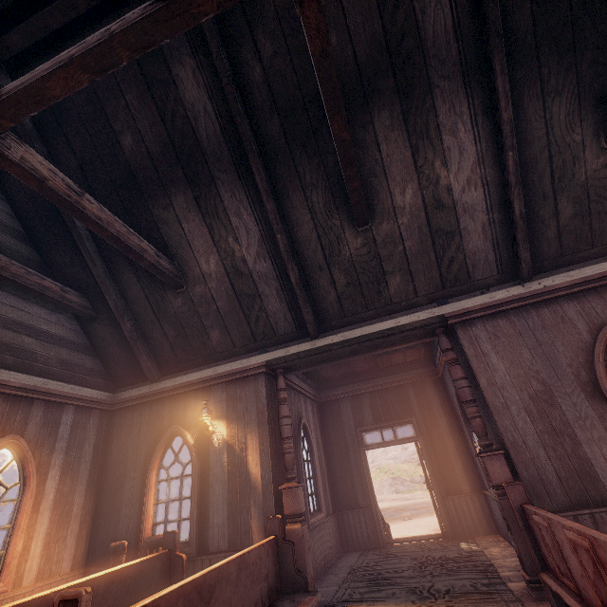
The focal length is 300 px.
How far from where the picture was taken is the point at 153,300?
21.9 ft

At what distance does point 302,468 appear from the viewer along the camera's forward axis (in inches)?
265

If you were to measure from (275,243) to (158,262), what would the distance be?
2.28m

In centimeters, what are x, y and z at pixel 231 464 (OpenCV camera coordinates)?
(-136, 305, 575)

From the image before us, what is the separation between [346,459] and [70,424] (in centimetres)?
685

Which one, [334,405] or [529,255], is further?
[334,405]

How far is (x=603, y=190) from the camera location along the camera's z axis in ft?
16.5

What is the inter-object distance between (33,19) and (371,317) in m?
7.68

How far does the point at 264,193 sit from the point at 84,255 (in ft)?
13.2

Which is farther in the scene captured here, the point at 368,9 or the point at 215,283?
the point at 215,283

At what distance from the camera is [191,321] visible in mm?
6727

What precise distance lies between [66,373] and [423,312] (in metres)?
7.54

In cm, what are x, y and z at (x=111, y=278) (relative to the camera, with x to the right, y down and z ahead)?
(-419, -55, 662)

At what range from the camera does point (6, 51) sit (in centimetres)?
521

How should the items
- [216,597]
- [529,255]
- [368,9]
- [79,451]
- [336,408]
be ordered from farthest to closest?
[336,408] > [79,451] > [529,255] > [368,9] > [216,597]

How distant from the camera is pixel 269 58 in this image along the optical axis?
5.02 m

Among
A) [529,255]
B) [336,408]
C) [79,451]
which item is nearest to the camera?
[529,255]

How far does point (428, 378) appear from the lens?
8961mm

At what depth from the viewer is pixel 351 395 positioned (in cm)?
947

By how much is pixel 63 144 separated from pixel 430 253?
7.34m

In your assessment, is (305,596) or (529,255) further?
(529,255)

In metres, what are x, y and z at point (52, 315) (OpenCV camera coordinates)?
(-5.46, 0.26, 6.61)

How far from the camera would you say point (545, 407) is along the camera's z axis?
4.60 metres
